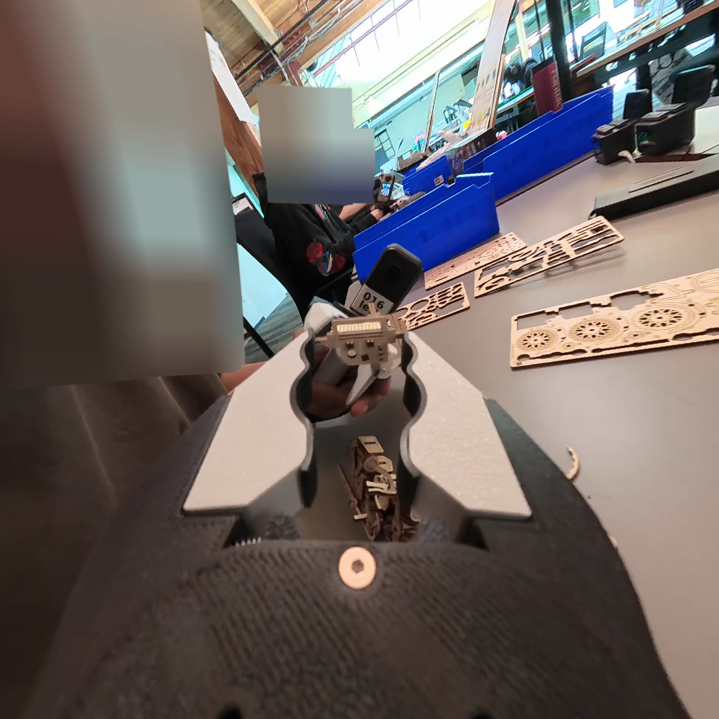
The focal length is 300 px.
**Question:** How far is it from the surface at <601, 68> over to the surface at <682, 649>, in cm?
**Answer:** 344.8

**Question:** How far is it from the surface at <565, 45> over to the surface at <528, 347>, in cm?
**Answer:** 161.1

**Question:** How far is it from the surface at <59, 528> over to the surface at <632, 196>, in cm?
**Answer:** 63.6

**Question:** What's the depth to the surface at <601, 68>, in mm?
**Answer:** 2188

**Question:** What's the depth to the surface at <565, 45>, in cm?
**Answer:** 116.3

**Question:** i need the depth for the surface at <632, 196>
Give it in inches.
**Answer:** 15.2

